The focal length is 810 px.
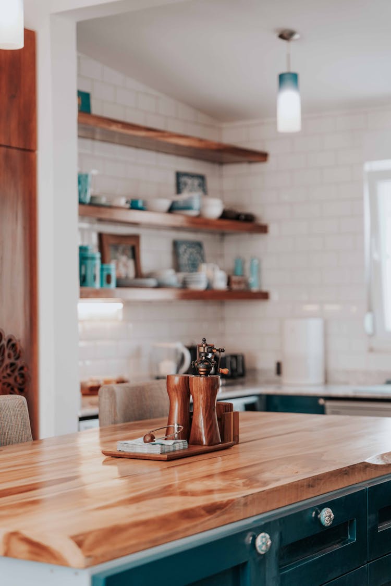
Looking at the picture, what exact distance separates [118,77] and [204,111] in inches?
35.6

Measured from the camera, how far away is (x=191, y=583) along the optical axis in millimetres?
1495

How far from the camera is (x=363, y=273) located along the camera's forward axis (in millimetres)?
5520

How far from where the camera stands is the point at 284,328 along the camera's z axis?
5.49 metres

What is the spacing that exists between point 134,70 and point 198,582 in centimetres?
402

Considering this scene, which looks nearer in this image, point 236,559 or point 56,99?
point 236,559

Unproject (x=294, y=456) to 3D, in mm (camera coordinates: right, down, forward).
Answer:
(261, 429, 2137)

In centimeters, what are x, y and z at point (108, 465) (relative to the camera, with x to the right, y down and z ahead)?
(-21, 43, 201)

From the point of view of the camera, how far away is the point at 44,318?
3.71 m

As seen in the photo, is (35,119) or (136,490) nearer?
(136,490)

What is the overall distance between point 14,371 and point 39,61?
4.68 feet

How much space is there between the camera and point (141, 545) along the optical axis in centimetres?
138

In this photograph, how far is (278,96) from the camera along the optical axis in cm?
401

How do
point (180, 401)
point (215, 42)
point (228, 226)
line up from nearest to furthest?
1. point (180, 401)
2. point (215, 42)
3. point (228, 226)

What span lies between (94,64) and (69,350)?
6.63ft

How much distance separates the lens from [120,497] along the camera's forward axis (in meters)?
1.62

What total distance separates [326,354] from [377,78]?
1.87 metres

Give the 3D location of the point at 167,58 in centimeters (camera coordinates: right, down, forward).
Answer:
(-16, -137, 475)

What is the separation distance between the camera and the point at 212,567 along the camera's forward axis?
1.53m

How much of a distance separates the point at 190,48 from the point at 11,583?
3671 millimetres

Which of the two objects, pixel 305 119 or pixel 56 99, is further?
pixel 305 119

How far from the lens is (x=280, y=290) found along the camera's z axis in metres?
5.84

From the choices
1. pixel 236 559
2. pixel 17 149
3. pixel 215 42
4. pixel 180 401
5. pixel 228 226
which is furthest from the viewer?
pixel 228 226
